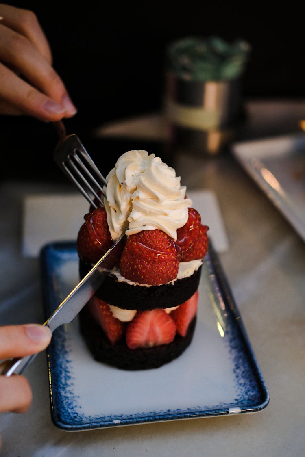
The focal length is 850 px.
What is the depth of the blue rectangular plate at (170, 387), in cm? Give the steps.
Opposite edges: (48, 384), (265, 384)
Real size ≈ 13.5 cm
Size in the image = 265 − 48 = 217 px
Depth = focal length × real size / size in the image = 850 × 13.5 / 217 = 52.9 cm
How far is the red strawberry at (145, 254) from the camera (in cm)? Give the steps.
Opposite edges: (119, 262), (179, 261)
Real size ≈ 3.5 cm
Size in the image = √((179 − 119)² + (262 − 261)²) = 60 px
Depth = focal length × real size / size in the image = 850 × 3.5 / 60 = 49.6 cm
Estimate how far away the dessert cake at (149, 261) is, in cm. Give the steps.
Opposite edges: (158, 156), (122, 369)
Real size ≈ 13.1 cm
Size in the image = √((158 − 122)² + (369 − 156)²) = 216 px
Depth = focal length × real size / size in the image = 850 × 13.1 / 216 = 51.6 cm
